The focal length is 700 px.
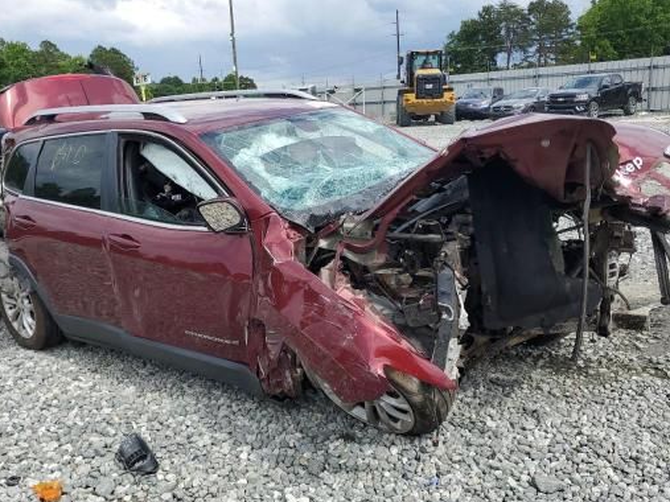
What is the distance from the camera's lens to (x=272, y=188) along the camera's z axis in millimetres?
3825

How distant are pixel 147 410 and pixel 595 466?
2.50 metres

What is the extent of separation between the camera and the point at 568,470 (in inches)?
123

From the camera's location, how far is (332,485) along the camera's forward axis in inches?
125

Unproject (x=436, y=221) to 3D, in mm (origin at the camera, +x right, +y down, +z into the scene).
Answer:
(539, -157, 3696)

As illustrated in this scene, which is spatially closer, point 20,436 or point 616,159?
point 616,159

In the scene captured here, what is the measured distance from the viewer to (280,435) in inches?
144

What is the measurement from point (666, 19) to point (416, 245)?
212ft

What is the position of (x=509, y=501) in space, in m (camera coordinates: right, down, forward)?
(0.75, 1.07, 2.95)

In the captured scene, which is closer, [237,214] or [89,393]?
[237,214]

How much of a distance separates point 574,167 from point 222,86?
63.2m

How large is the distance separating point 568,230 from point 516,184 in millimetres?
634

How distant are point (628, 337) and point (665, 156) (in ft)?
4.29

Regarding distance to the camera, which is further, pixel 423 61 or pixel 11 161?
pixel 423 61

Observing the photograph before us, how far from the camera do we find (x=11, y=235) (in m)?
5.28

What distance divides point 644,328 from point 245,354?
8.80 ft

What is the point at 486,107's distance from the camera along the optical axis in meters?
28.8

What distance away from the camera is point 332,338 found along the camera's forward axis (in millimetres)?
3161

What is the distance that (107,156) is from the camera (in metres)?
4.43

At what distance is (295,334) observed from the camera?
3295 mm

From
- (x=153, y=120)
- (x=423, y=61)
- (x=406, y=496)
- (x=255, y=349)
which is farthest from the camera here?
(x=423, y=61)

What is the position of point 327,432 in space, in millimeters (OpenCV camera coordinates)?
(-42, 953, 3621)

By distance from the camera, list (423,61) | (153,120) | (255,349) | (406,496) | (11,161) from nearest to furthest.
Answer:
1. (406,496)
2. (255,349)
3. (153,120)
4. (11,161)
5. (423,61)
